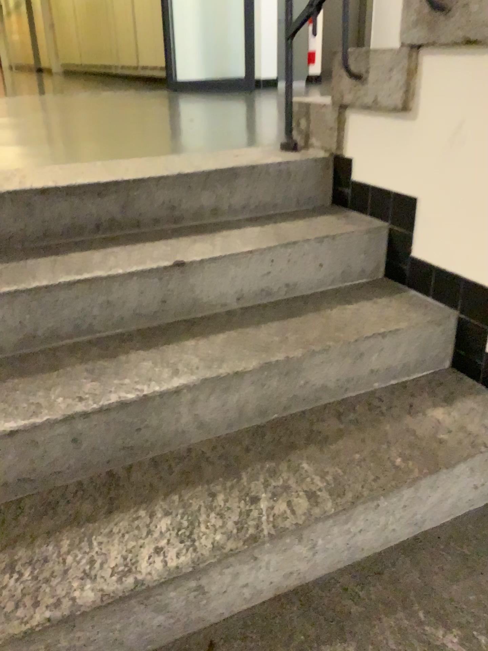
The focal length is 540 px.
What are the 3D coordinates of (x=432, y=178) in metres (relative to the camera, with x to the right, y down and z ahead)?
(0.49, -0.36, 1.40)

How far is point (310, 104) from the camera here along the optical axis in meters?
1.74

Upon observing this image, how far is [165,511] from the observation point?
3.36 ft

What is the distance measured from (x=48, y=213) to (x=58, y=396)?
0.58 m

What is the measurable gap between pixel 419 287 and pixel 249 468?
73cm

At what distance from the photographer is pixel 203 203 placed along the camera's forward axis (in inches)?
64.4

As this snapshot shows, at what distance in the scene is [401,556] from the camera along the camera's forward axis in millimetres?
1110

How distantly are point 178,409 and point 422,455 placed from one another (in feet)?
1.72

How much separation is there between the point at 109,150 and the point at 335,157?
807 millimetres

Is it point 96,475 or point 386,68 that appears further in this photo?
point 386,68

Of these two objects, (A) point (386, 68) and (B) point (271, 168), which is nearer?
(A) point (386, 68)

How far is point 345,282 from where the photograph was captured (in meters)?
1.58

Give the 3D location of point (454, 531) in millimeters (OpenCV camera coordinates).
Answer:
(455, 457, 1168)

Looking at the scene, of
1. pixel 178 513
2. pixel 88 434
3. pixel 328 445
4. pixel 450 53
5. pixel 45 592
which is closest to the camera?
pixel 45 592

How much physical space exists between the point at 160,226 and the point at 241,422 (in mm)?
648

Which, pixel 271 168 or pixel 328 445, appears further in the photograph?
pixel 271 168

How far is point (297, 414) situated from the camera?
1.30 m

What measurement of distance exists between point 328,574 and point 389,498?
19 centimetres

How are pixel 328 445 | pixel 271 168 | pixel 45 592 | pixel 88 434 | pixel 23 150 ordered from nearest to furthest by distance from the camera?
1. pixel 45 592
2. pixel 88 434
3. pixel 328 445
4. pixel 271 168
5. pixel 23 150

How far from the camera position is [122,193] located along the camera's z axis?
1.53 metres

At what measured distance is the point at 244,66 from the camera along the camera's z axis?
4617mm

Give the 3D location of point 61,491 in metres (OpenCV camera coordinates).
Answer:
(-0.36, 0.34, 1.08)

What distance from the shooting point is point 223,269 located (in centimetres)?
142
